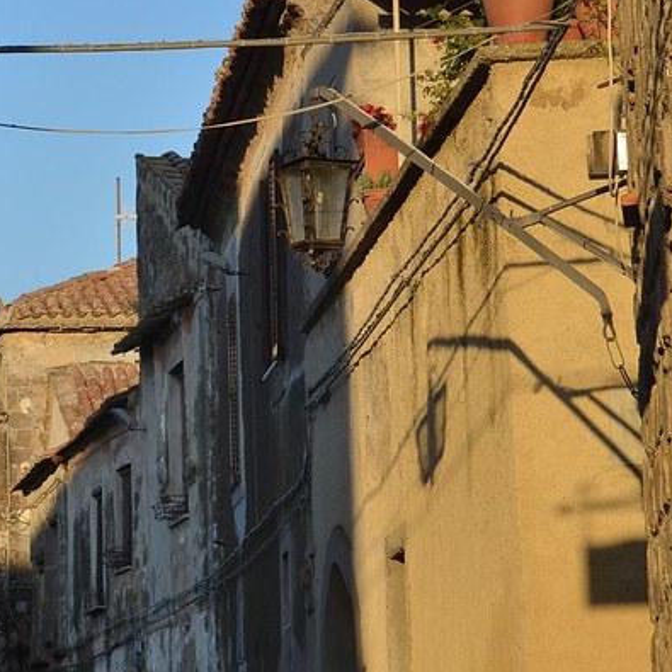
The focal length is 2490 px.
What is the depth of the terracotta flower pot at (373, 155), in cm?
1606.2
